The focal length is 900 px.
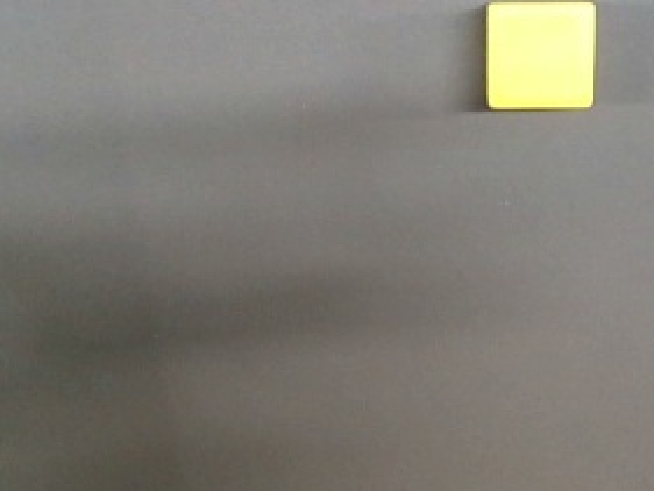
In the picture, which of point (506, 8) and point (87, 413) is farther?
point (87, 413)

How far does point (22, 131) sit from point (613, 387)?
0.36 metres

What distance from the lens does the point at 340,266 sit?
504 mm

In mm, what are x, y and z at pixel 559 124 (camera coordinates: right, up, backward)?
(123, 64, -465)

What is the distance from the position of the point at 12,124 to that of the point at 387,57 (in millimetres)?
207

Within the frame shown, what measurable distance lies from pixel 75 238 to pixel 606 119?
29.9 centimetres

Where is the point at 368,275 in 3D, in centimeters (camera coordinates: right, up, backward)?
(2.4, -1.6, -50.3)

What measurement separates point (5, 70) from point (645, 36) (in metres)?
0.34

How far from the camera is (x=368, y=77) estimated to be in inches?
18.66

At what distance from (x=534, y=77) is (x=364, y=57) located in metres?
0.09

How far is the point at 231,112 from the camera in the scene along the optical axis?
491mm

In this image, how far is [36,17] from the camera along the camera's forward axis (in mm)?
493

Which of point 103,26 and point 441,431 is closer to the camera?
point 103,26

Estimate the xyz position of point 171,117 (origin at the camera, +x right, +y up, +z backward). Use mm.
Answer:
(-82, 69, -497)

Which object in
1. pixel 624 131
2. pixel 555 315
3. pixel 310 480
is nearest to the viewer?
pixel 624 131

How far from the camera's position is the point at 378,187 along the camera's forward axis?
0.49 m

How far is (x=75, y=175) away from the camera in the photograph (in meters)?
0.51

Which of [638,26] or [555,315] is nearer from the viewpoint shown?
[638,26]

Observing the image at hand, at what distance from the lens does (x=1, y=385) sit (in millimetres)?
556

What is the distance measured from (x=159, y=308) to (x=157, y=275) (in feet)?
0.06

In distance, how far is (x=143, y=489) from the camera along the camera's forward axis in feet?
1.84

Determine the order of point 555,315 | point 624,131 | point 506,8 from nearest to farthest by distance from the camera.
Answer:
point 506,8
point 624,131
point 555,315

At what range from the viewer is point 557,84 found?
433 millimetres
